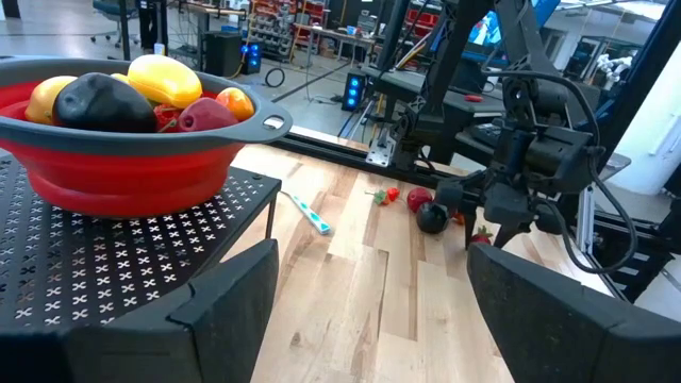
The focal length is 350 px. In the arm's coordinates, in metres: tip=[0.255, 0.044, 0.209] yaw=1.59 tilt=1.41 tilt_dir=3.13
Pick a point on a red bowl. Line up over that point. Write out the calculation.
Red bowl: at (104, 175)
Spot straight below the gripper: below the image
Gap right in the image ~ -0.141 m
Gap up in the image ~ 0.088 m
Image right, in the arm's axes = (cos(yaw), sin(yaw)) = (cos(1.59), sin(1.59)) = (-0.019, 1.000)
Image up, in the arm's axes = (-sin(yaw), cos(yaw)) = (-1.000, -0.019)
Move = gap right * image right + gap up * image up = -0.141 * (-0.019, 1.000) + 0.088 * (-1.000, -0.019) = (-0.085, -0.143) m
Goal = tip + move = (0.255, 0.044) + (-0.085, -0.143) = (0.170, -0.099) m
Distance to move = sqrt((-0.085)**2 + (-0.143)**2) = 0.166 m
Lined up before moving (within 0.02 m)? 0.166 >= 0.02, so no
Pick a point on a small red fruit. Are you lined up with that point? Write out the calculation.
Small red fruit: at (419, 196)
Spot straight below the gripper: below the image
Gap right in the image ~ 0.136 m
Gap up in the image ~ 0.360 m
Image right, in the arm's axes = (cos(yaw), sin(yaw)) = (cos(1.59), sin(1.59)) = (-0.019, 1.000)
Image up, in the arm's axes = (-sin(yaw), cos(yaw)) = (-1.000, -0.019)
Move = gap right * image right + gap up * image up = 0.136 * (-0.019, 1.000) + 0.360 * (-1.000, -0.019) = (-0.363, 0.129) m
Goal = tip + move = (0.255, 0.044) + (-0.363, 0.129) = (-0.108, 0.173) m
Distance to move = sqrt((-0.363)**2 + 0.129**2) = 0.385 m
Lined up (within 0.02 m)? 0.385 >= 0.02, so no
